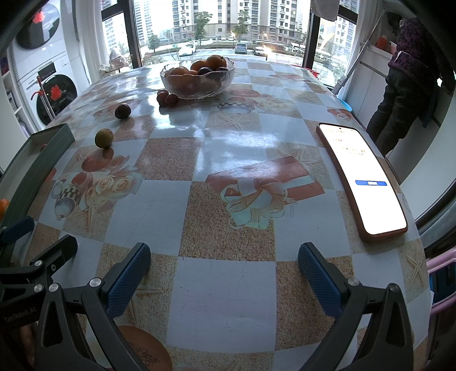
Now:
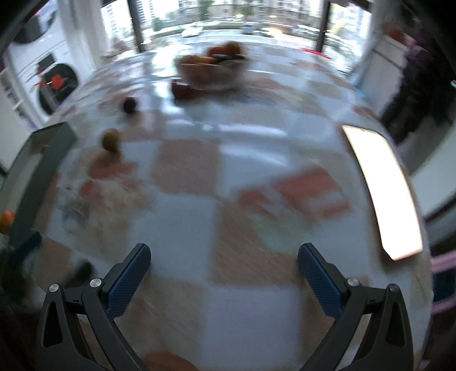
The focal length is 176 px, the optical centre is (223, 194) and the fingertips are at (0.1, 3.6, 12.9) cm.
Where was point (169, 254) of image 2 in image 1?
[146, 230]
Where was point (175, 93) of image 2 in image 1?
[163, 101]
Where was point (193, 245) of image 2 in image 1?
[169, 222]
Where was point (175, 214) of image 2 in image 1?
[155, 197]
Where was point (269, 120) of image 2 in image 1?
[247, 122]
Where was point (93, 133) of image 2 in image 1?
[88, 136]
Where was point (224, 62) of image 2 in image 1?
[207, 74]
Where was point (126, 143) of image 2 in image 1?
[118, 143]
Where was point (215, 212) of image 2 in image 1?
[191, 195]
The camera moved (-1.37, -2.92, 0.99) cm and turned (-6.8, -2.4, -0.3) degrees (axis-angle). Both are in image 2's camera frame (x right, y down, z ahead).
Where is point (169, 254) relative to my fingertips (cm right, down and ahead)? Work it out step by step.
Same point in image 1: (146, 230)
Lens distortion: small
With the camera's turn undone = (146, 230) rotated by (6.8, 2.4, 0.3) degrees = (156, 208)
Disparity in y = 208 - 254 = -46 px
Pixels from centre = 208 - 194 = 14 px
Depth = (focal length * move down - pixels from centre * move ahead) / disparity = (176 * (-2.92) - 14 * 0.99) / (-46) = (-513.92 - 13.86) / (-46) = -527.78 / (-46) = 11.5 cm
Right of the camera: about -3.8 cm
Down from the camera: about 4.2 cm
Offset = (right, down, depth) - fingertips = (-3.8, 4.2, 11.5) - (0.1, 3.6, 12.9) = (-3.9, 0.6, -1.4) cm
Is that point where the fingertips would close? maybe
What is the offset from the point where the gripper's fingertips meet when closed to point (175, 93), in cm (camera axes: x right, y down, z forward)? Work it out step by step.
Same point in image 1: (163, 101)
Lens distortion: noticeable, but triangulation still works here
With the camera's turn undone = (163, 101) rotated by (6.8, 2.4, 0.3) degrees = (168, 74)
Disparity in y = 74 - 93 = -19 px
Pixels from centre = 74 - 194 = -120 px
Depth = (focal length * move down - pixels from centre * move ahead) / disparity = (176 * (-2.92) - (-120) * 0.99) / (-19) = (-513.92 - (-118.8)) / (-19) = -395.12 / (-19) = 20.8 cm
Right of the camera: about -6.6 cm
Down from the camera: about -14.1 cm
Offset = (right, down, depth) - fingertips = (-6.6, -14.1, 20.8) - (0.1, 3.6, 12.9) = (-6.7, -17.7, 7.9) cm
Is that point where the fingertips would close? no
